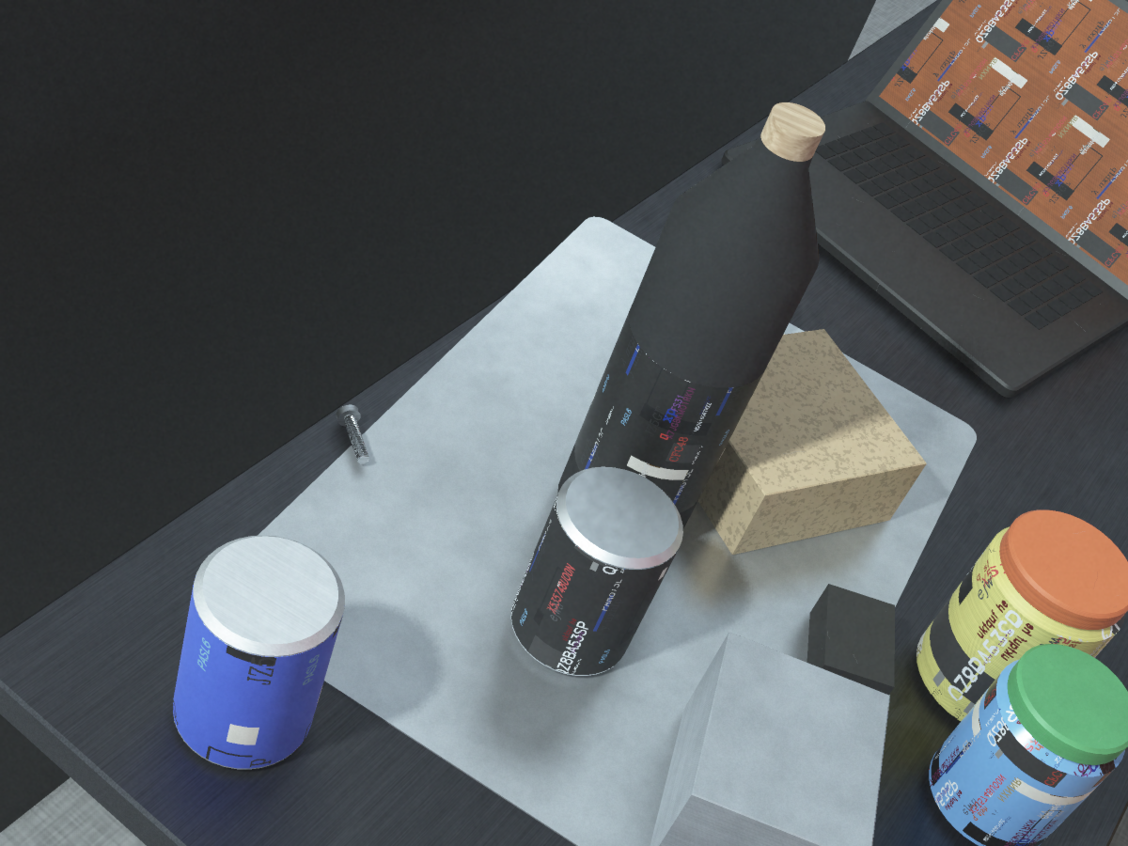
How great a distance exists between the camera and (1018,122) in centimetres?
138.5

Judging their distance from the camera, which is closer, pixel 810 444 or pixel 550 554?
pixel 550 554

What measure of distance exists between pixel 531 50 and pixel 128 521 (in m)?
0.584

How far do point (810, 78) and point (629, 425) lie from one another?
61.48 inches

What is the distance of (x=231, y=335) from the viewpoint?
1.306 metres

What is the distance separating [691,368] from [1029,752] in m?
0.281

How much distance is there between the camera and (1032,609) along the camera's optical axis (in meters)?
0.878

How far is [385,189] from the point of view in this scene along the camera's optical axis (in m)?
1.381

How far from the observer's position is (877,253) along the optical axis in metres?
1.275

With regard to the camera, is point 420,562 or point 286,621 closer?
point 286,621

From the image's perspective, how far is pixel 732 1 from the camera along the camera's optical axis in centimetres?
183.8

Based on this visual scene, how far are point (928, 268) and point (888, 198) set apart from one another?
9.2 centimetres

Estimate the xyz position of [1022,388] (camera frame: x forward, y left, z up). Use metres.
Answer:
(1.205, -0.366, 0.027)

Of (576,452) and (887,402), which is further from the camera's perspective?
(887,402)

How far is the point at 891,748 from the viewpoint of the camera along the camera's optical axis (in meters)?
0.920

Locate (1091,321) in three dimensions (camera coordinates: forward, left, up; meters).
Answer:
(1.294, -0.453, 0.088)

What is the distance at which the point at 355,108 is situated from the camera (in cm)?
125.0
